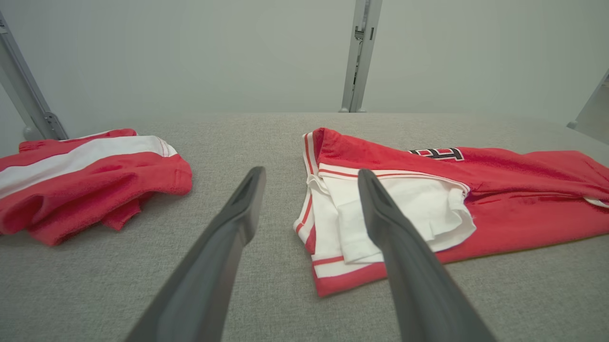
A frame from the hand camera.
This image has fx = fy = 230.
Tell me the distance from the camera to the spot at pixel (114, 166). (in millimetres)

approx. 225 millimeters

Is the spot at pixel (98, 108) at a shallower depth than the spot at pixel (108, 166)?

no

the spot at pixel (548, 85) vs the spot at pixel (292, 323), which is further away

the spot at pixel (548, 85)

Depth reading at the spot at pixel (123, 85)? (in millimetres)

approx. 707 millimeters

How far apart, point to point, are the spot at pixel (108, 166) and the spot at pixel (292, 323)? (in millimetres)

approx. 225 millimeters

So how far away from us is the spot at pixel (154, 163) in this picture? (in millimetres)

approx. 246 millimeters

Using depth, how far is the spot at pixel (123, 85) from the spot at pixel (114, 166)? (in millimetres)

approx. 660 millimeters

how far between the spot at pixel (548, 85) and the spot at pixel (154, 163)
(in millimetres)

approx. 1308 millimeters

